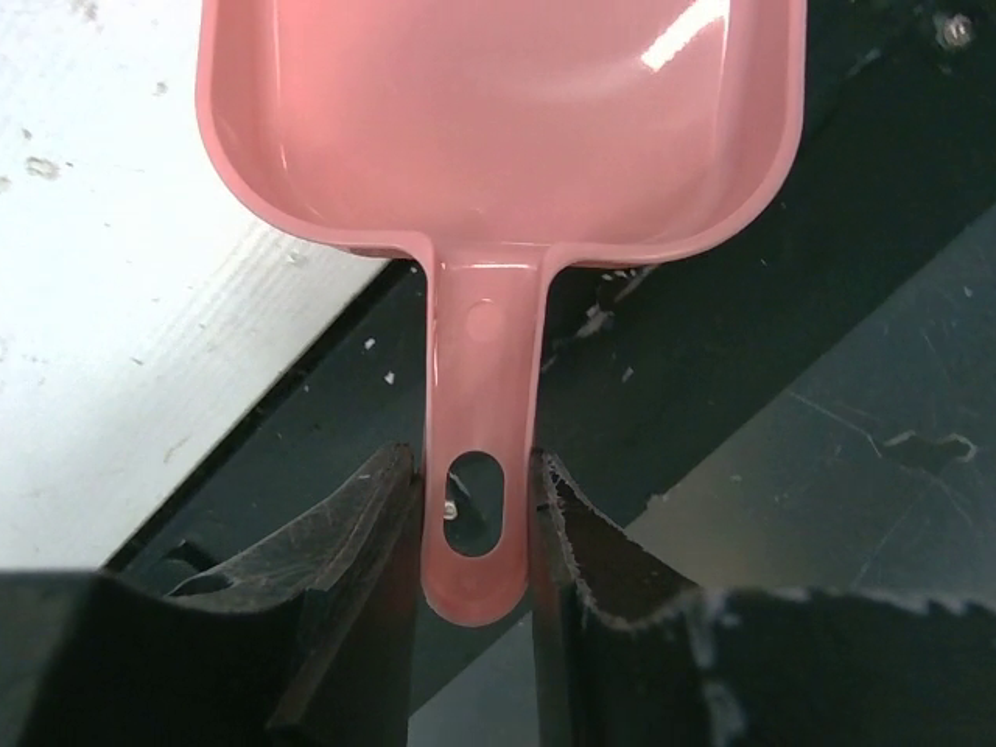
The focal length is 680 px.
> Find the true width of the handle.
2.3 centimeters.
